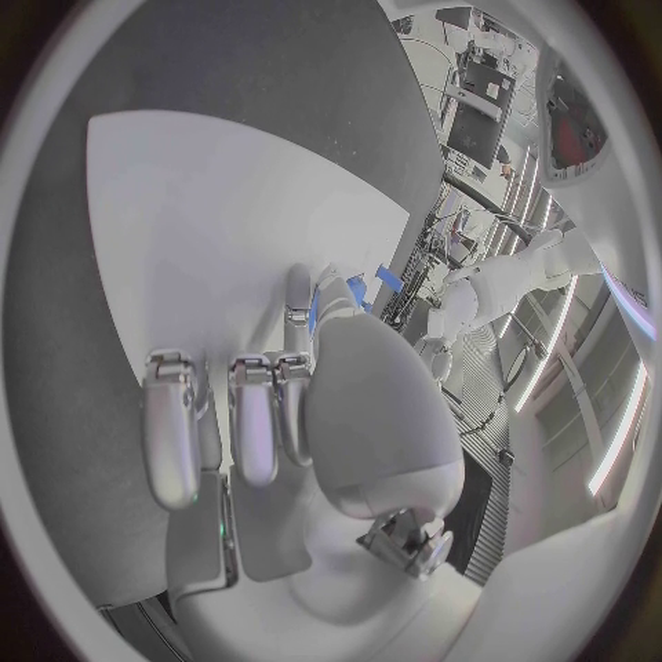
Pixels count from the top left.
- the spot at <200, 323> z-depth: 8.6 centimeters
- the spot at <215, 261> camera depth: 7.9 centimeters
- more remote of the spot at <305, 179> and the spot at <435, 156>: The spot at <435, 156>
